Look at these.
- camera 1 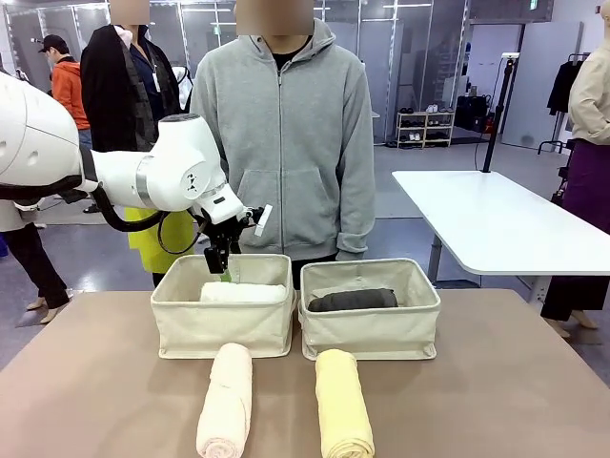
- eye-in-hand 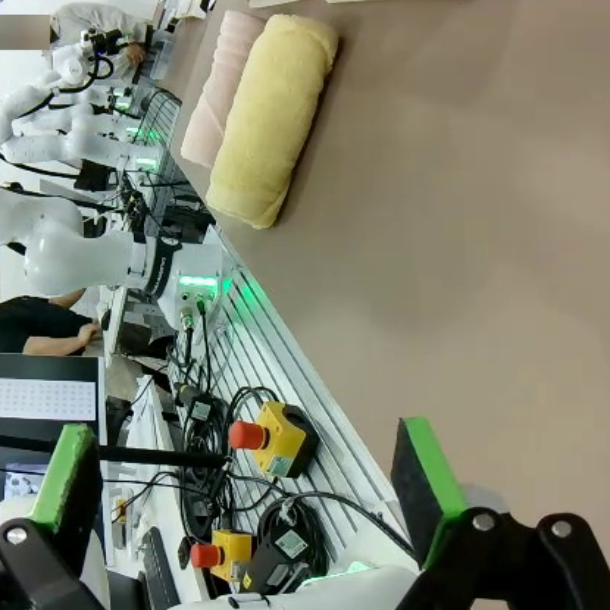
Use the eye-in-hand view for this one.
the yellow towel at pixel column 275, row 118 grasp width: 8.1 centimetres.
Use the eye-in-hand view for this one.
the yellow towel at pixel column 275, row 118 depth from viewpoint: 48.8 centimetres.
